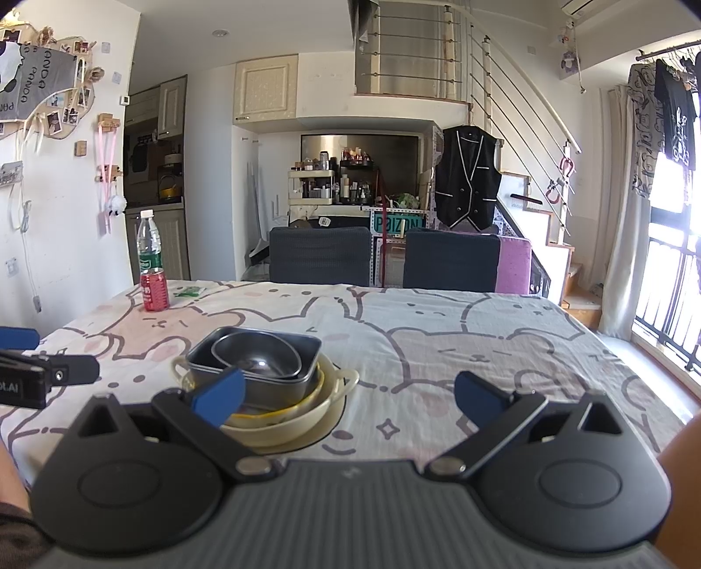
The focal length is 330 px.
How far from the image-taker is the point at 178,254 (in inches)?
96.62

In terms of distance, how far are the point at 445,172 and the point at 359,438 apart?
2.057 m

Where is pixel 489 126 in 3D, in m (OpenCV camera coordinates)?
(0.981, -1.216, 1.926)

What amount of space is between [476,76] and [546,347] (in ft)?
7.157

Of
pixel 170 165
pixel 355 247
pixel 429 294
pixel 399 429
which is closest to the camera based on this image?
pixel 399 429

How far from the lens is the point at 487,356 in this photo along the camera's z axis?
526 mm

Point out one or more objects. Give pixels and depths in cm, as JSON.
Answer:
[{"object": "black vest", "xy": [468, 181], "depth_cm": 200.7}, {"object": "staircase railing", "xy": [517, 88], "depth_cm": 183.0}]

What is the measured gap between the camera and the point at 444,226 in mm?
2145

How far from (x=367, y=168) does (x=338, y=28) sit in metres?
1.103

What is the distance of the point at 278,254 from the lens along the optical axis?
1219 millimetres

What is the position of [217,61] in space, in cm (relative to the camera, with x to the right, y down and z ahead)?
(-98.2, -175.0, 179.0)

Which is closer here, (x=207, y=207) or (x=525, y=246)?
(x=525, y=246)

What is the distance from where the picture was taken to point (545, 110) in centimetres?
187.3

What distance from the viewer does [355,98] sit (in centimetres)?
192.9

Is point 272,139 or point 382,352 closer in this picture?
point 382,352

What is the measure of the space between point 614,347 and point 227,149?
11.082 feet

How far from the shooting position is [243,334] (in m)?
0.380

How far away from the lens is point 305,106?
1.970 m
